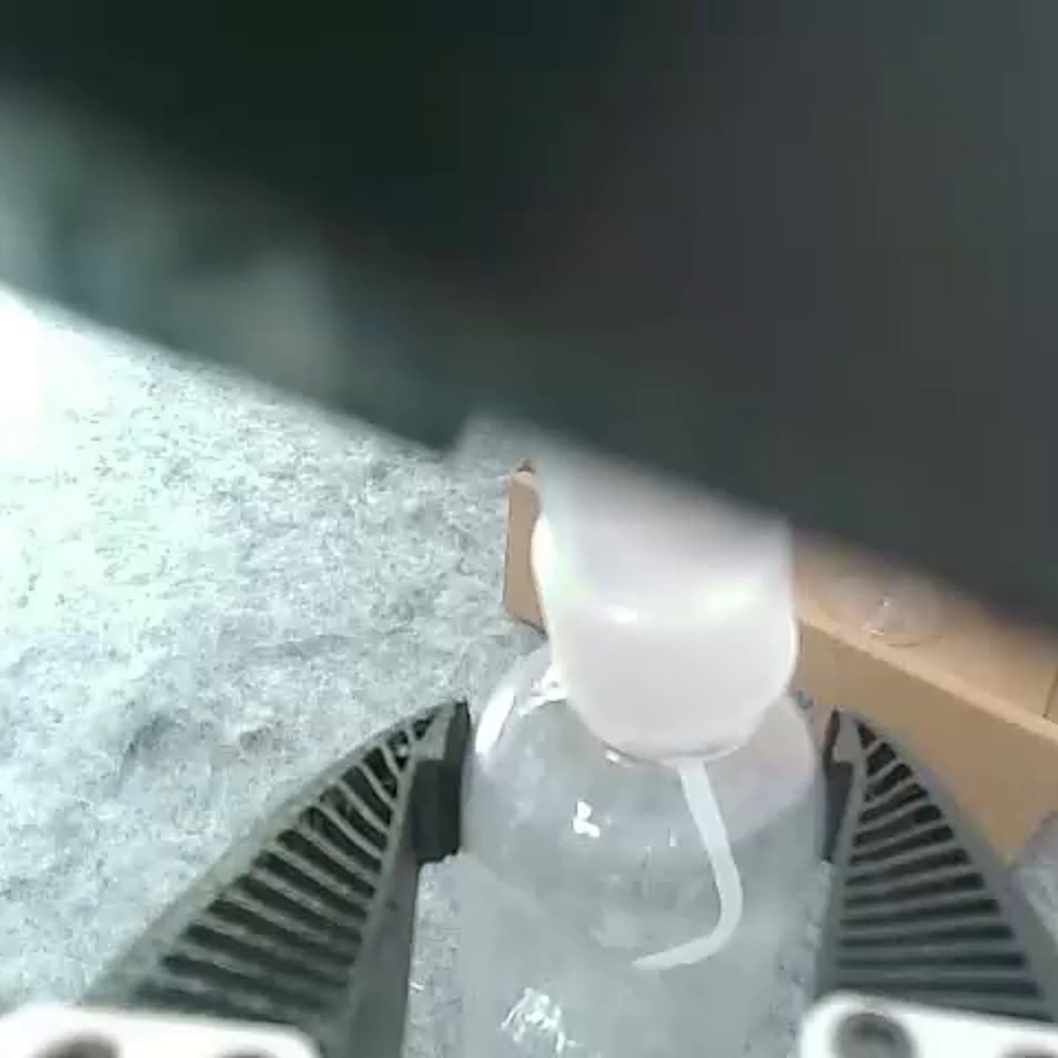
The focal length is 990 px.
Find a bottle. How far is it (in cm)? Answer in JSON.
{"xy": [642, 792], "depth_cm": 10.8}
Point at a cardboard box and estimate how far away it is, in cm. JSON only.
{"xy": [999, 704], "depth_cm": 22.3}
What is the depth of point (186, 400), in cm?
37.6
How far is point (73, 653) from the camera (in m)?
0.279
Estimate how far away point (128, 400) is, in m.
0.371
